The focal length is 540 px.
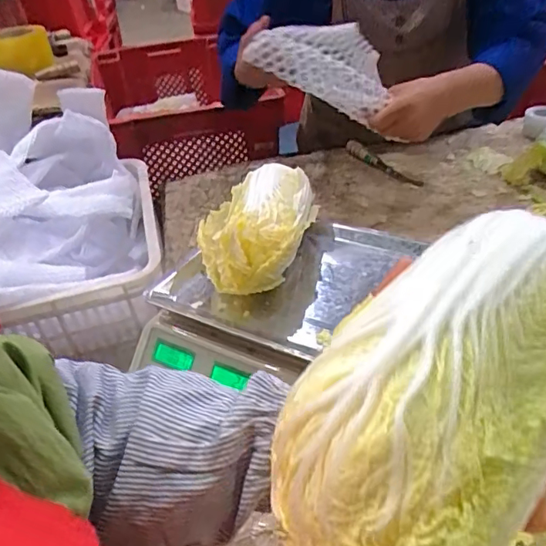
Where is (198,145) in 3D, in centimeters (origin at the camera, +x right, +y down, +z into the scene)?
(-16.8, -28.9, 121.6)

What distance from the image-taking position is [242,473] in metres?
0.31

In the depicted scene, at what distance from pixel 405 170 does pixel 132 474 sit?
2.792ft

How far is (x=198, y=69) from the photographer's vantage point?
1516mm

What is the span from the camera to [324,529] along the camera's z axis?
0.20m

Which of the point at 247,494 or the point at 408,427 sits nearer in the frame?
the point at 408,427

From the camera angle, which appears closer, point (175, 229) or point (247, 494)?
point (247, 494)

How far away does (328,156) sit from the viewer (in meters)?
1.12

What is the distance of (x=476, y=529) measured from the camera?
0.644ft

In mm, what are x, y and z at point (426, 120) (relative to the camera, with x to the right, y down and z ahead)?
(219, -218, 770)

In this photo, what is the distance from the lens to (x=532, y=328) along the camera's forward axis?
0.736 ft

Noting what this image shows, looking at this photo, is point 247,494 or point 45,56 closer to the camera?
point 247,494

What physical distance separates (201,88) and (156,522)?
1.38 meters

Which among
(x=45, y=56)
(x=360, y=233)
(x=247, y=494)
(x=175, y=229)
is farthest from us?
(x=45, y=56)

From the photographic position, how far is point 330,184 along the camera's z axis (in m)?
1.00

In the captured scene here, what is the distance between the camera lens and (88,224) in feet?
2.81

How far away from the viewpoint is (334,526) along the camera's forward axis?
0.657 ft

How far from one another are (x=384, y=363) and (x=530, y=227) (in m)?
0.10

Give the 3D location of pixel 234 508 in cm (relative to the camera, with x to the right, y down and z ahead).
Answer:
(-2.3, 13.9, 31.7)

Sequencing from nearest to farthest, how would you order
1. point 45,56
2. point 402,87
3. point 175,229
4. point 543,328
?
point 543,328 < point 402,87 < point 175,229 < point 45,56

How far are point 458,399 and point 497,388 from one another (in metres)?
0.02

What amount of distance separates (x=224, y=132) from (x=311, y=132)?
193mm

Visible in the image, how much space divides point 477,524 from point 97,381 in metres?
0.26
